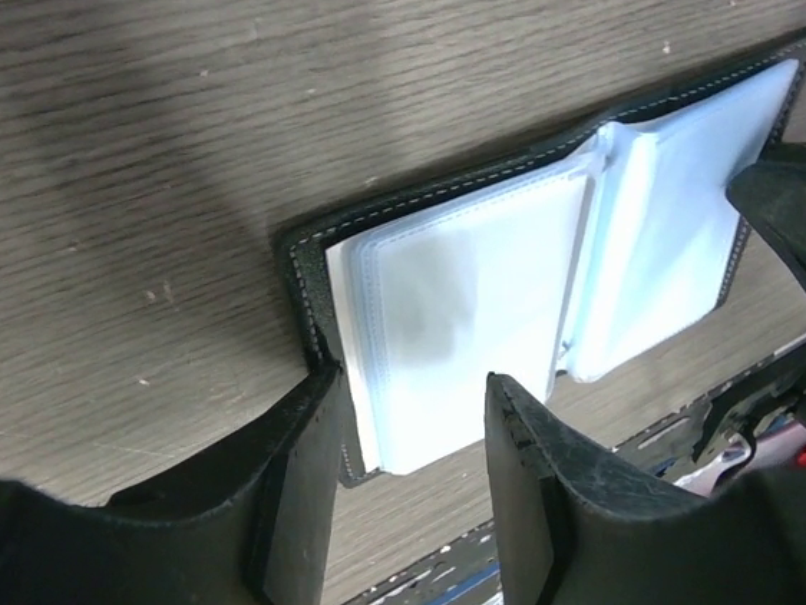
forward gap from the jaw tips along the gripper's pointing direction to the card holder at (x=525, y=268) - 2.3 cm
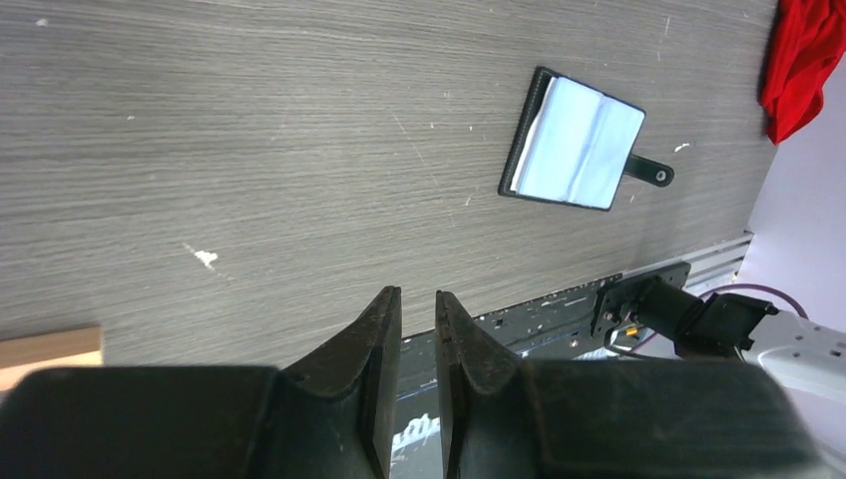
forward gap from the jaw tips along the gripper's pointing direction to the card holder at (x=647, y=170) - 24.4 cm
